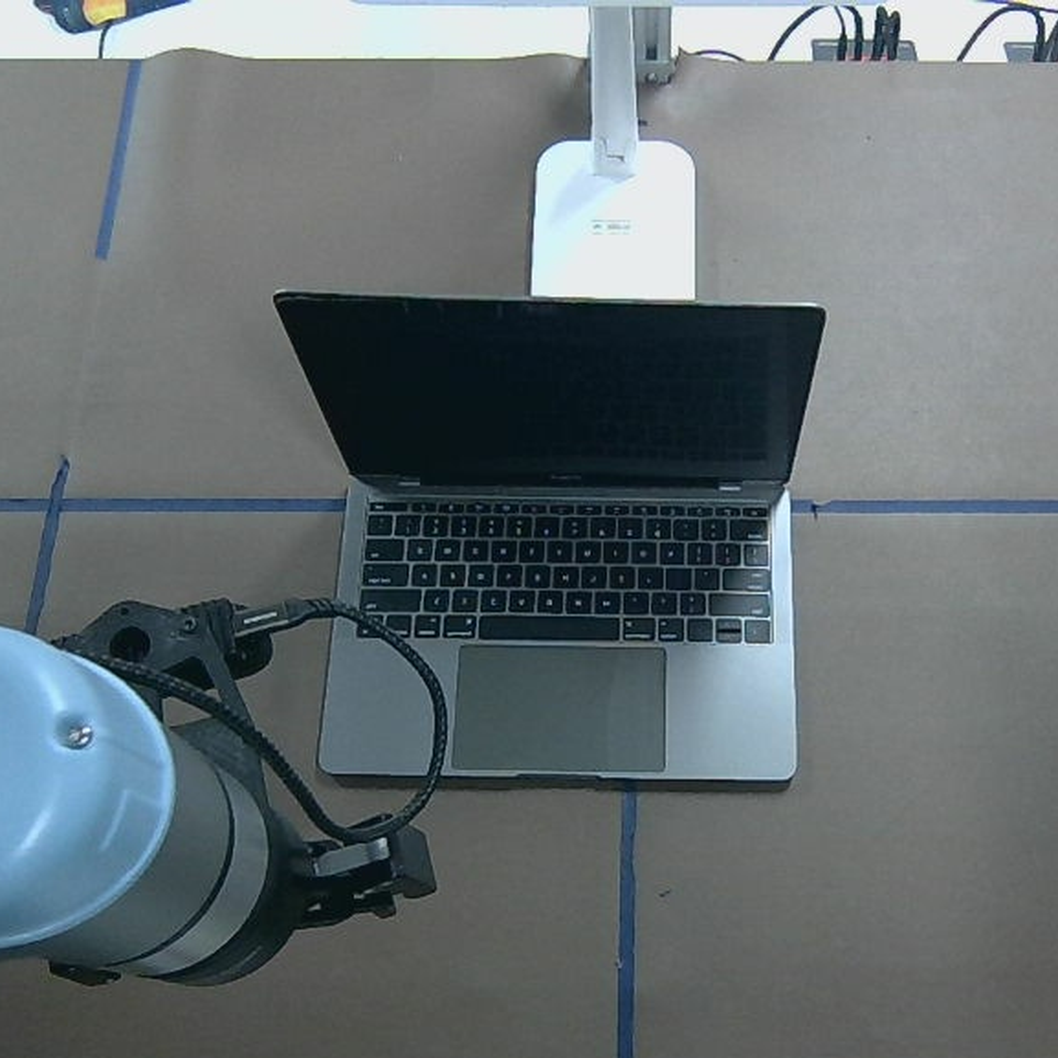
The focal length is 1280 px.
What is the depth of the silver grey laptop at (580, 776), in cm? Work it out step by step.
True size: about 27.6 cm
Opposite edges: (365, 780), (794, 772)
Apparent size = sqrt((794 - 365)^2 + (780 - 772)^2) = 429 px
Depth = focal length * true size / apparent size = 1280 * 27.6 / 429 = 82.3 cm
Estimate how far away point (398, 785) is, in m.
0.825
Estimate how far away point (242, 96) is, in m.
1.024
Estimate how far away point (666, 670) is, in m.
0.850
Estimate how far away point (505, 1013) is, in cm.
77.8
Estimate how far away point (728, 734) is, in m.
0.827
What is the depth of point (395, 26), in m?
1.193
